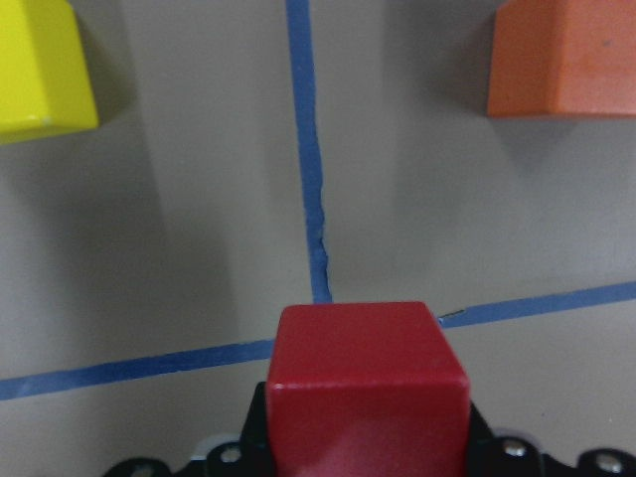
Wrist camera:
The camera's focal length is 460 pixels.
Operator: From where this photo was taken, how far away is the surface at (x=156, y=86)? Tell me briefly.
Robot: 180 mm.
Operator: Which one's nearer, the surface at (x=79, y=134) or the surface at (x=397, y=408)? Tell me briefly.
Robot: I'd say the surface at (x=397, y=408).
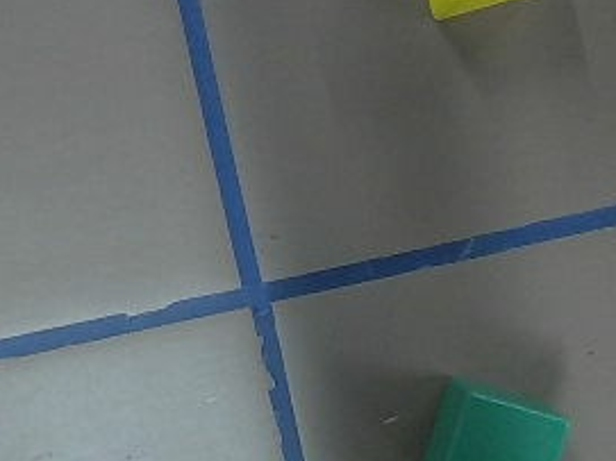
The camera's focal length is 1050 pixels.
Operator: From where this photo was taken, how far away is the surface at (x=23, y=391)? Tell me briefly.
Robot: 504 mm.
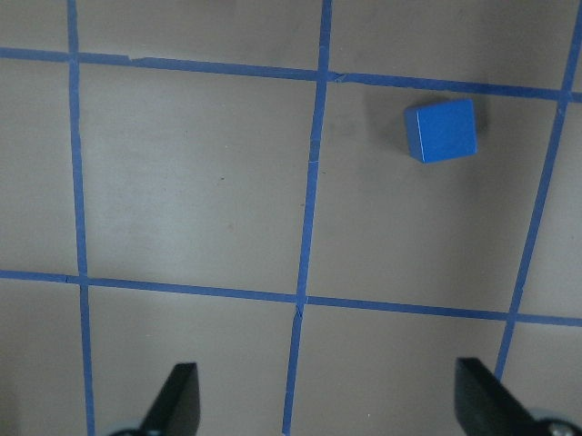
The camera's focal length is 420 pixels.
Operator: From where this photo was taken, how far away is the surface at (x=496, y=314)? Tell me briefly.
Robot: 475 mm.
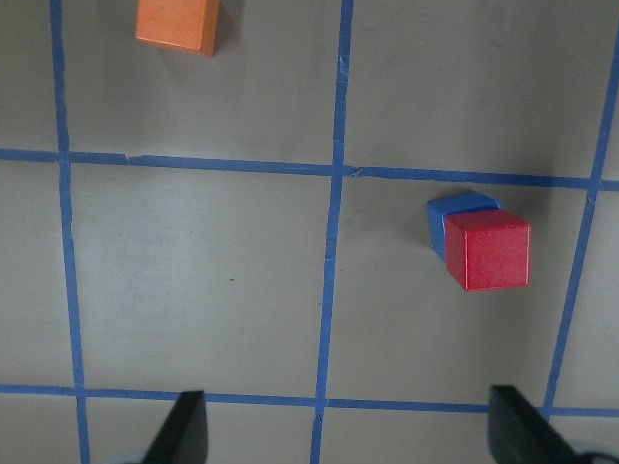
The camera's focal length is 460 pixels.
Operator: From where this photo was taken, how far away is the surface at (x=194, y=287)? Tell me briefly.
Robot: 451 mm.
